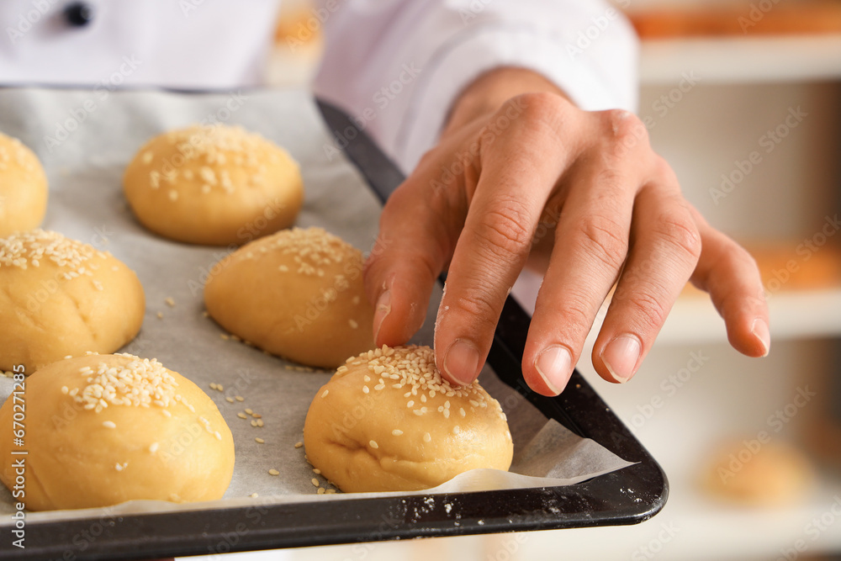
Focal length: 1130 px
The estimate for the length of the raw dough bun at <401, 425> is 2.4 in.
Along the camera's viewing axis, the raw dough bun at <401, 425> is 13.4 in out.
